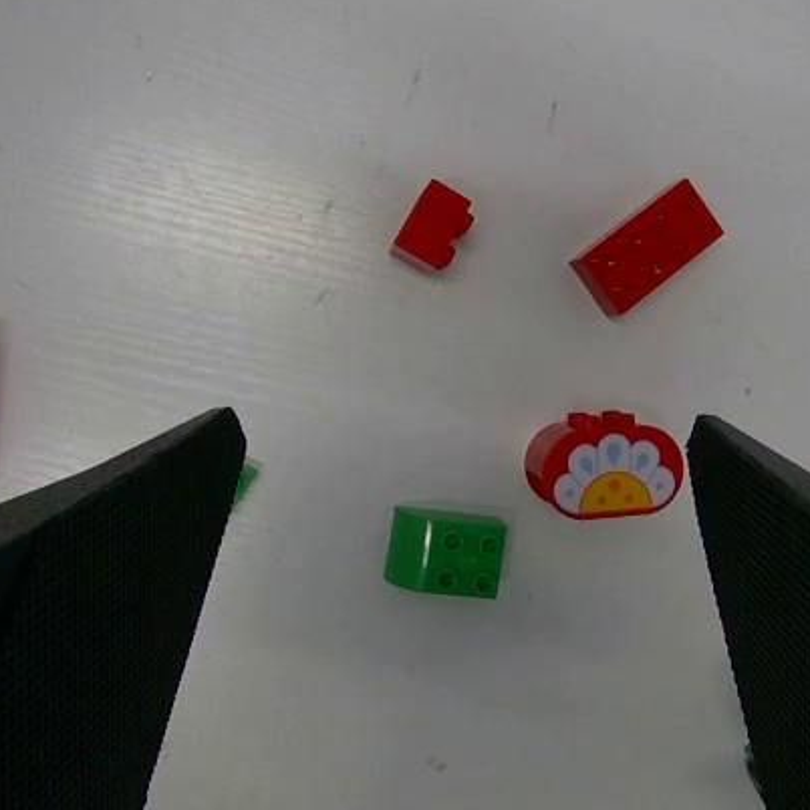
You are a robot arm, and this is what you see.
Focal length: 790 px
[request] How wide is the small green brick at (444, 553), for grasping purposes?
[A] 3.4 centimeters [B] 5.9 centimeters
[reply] [A]
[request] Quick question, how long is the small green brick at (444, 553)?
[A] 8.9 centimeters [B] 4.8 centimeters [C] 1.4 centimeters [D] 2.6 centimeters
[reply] [B]
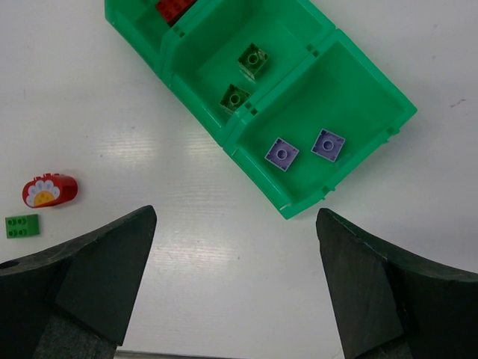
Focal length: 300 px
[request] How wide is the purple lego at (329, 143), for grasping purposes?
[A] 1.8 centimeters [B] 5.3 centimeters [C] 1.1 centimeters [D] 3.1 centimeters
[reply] [D]
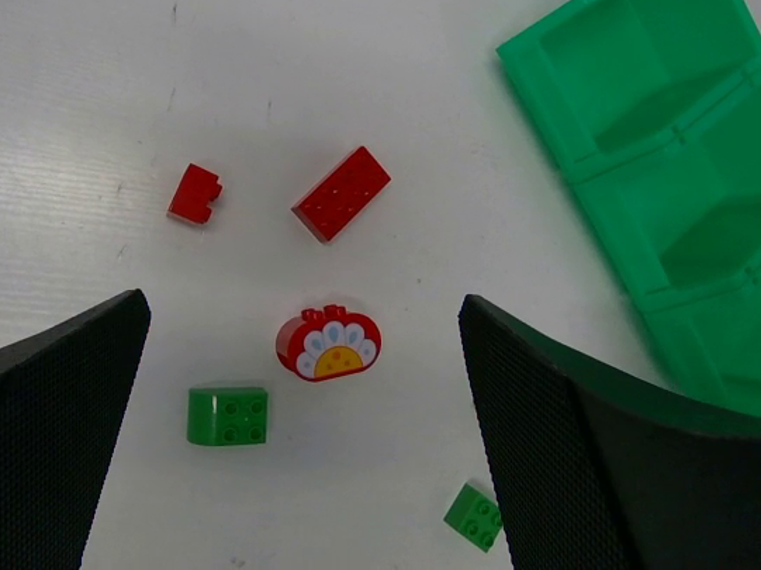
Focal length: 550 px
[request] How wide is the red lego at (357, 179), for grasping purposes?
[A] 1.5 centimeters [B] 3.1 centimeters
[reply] [B]
